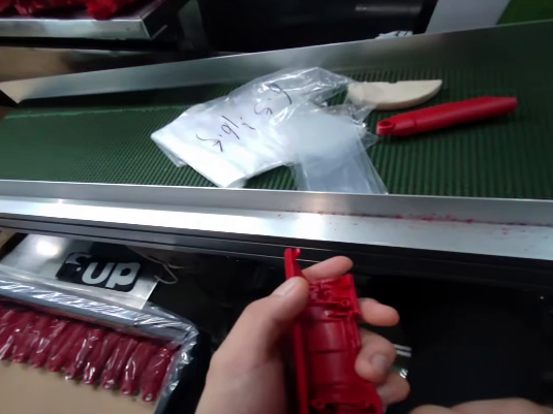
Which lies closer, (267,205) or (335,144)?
(267,205)

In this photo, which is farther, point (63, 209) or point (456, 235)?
point (63, 209)

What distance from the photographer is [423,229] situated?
0.287 m

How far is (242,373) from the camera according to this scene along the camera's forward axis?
0.389ft

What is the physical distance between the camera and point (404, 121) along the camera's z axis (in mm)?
364

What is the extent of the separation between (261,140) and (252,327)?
316 mm

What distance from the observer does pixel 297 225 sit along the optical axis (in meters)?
0.314

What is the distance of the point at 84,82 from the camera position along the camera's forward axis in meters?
0.622

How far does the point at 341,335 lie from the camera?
0.161 m

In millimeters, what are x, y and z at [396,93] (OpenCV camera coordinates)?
(133, -166, 414)

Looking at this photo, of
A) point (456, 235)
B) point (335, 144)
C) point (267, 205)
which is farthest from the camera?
point (335, 144)

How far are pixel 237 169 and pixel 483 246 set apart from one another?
0.816ft

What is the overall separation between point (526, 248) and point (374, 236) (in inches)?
4.23

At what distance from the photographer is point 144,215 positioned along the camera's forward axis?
35.8 cm

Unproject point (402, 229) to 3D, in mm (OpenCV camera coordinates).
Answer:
(107, 27, 290)

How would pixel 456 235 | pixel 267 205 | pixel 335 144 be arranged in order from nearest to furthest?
pixel 456 235 → pixel 267 205 → pixel 335 144

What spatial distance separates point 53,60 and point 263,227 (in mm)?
740

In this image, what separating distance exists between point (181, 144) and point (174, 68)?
0.249m

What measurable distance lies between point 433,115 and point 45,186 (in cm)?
47.4

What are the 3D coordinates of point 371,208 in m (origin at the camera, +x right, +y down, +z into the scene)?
(0.083, 0.003, 0.304)

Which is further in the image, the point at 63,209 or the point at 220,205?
the point at 63,209

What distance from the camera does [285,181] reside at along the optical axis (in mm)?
357

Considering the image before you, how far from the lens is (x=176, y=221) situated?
1.125 ft
